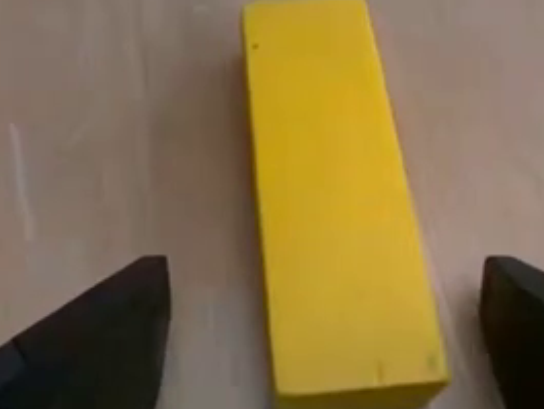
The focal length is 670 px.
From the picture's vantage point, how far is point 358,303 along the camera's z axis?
0.097m

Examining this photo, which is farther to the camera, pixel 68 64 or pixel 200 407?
pixel 68 64

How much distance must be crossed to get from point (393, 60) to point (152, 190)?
0.189 ft

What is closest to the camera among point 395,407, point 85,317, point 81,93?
point 85,317

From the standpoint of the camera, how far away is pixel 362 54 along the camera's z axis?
0.119 meters

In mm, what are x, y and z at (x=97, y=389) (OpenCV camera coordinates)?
(-20, 21, 75)

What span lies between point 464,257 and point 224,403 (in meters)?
0.048

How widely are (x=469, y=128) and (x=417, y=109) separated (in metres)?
0.011

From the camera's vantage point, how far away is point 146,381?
0.307ft

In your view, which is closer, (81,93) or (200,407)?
(200,407)

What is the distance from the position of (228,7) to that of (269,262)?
69mm

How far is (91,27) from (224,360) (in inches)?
3.05

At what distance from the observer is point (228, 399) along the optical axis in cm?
10.4

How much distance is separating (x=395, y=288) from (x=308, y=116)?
1.30 inches

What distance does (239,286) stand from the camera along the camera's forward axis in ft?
0.372

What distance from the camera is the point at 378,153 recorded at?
0.359 ft

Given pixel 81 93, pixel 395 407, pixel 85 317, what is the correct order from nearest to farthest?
1. pixel 85 317
2. pixel 395 407
3. pixel 81 93

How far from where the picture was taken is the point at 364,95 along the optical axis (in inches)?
4.54

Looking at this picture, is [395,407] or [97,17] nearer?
[395,407]

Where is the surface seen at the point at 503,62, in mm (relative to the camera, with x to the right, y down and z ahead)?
(49, -30, 140)

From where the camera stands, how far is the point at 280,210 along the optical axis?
0.341 feet

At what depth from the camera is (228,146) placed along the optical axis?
12.7cm

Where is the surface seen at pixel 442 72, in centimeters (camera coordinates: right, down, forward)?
(3.6, -2.8, 13.8)
